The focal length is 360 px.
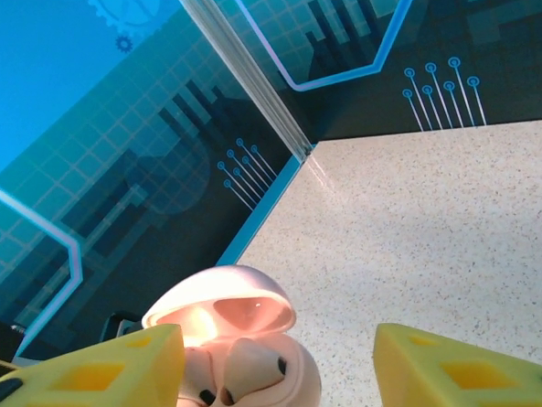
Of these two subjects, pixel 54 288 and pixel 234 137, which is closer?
pixel 54 288

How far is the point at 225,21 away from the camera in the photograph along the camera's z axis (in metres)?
0.746

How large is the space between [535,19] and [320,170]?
0.439 metres

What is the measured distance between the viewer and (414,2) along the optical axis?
0.516 meters

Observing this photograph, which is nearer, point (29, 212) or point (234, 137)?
point (29, 212)

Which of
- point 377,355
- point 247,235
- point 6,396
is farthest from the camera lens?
point 247,235

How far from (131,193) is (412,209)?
504 millimetres

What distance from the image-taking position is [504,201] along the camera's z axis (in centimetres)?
48.0

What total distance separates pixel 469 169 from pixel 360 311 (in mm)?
279

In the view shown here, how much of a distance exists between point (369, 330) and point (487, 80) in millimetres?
413

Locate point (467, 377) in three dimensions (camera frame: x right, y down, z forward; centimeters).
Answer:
(4.0, 3.5, 7.0)

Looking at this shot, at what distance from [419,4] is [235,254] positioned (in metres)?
0.561

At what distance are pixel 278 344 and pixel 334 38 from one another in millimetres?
644

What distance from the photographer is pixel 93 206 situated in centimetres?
63.9

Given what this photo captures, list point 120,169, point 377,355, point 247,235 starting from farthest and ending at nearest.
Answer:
point 247,235
point 120,169
point 377,355

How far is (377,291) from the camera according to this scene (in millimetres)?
501

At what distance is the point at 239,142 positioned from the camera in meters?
0.827

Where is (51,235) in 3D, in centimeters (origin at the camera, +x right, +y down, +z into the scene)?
(-37.0, 5.4, 59.9)

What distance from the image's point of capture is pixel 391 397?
8.1cm

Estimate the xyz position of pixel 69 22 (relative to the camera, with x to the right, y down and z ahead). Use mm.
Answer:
(-338, -304, 602)

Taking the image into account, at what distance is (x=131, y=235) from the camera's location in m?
0.683

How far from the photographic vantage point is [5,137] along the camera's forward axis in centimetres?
55.4

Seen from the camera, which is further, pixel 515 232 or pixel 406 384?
pixel 515 232
